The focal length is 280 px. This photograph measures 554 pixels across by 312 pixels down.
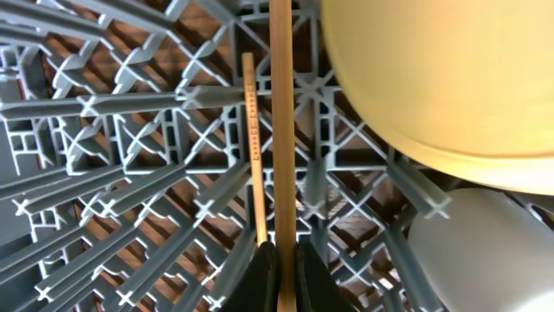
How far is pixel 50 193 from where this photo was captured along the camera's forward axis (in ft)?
0.527

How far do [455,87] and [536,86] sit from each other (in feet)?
0.073

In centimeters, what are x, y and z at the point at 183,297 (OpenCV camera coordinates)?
(-7.7, 11.3, 22.3)

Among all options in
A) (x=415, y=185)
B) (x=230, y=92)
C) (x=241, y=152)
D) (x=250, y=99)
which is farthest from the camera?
(x=241, y=152)

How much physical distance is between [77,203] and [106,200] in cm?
14.0

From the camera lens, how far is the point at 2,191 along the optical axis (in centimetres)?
18.5

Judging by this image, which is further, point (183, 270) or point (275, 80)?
point (183, 270)

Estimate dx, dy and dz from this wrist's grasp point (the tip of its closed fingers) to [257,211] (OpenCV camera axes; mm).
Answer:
(-14, 5, 105)

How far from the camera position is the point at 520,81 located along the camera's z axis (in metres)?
0.084

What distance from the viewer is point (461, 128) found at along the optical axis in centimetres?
10.0

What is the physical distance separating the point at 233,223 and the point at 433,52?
0.592ft

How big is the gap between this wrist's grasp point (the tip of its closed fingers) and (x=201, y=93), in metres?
0.076

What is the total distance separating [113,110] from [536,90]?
17.0 centimetres

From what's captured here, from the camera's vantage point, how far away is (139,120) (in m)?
0.214

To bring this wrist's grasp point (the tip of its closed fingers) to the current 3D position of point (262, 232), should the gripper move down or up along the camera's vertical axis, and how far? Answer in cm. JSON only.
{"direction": "down", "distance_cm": 2.1}

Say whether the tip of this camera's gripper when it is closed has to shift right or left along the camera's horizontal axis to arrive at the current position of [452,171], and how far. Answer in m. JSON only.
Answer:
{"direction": "right", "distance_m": 0.070}

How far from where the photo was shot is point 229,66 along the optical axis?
196 millimetres

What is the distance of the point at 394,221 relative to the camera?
209mm

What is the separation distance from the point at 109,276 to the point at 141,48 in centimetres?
20.0

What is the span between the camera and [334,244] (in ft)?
0.709

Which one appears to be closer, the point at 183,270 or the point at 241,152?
the point at 241,152

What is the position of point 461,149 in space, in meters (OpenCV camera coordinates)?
(0.066, -0.003, 0.101)

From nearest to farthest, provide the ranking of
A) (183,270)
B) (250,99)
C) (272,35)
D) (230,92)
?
(272,35)
(230,92)
(250,99)
(183,270)

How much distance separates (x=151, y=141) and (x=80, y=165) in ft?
0.233

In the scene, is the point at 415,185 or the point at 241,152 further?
the point at 241,152

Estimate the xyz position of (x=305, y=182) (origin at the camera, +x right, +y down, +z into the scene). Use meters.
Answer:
(0.015, 0.014, 0.156)

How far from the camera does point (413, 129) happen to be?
11.6 cm
